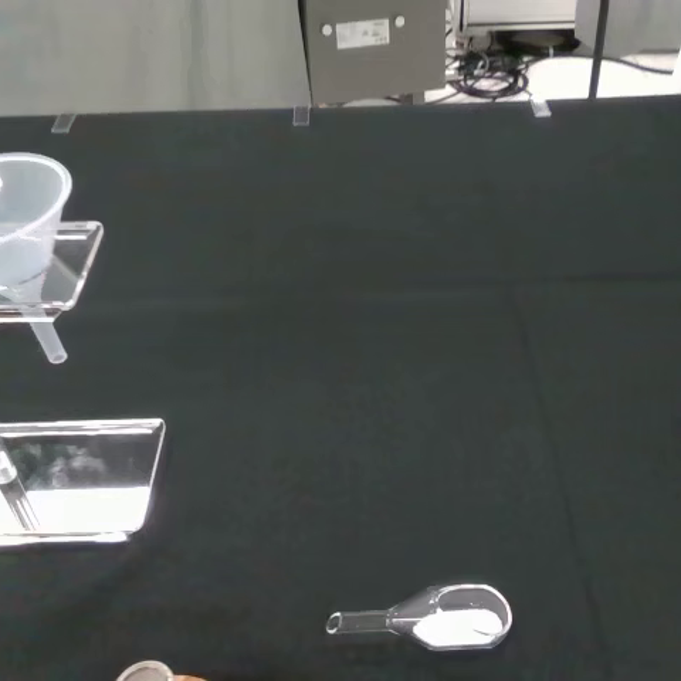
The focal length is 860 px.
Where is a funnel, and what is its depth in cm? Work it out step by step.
Pixel: (9, 197)
Edge pixels: (11, 153), (11, 298)
Size in the image = 298 - 153 = 145 px
Physical size: about 8.1 cm
Distance = focal length * physical size / size in the image = 860 * 8.1 / 145 = 48.0 cm
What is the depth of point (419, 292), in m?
0.740
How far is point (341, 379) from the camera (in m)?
0.661
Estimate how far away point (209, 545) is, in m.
0.551
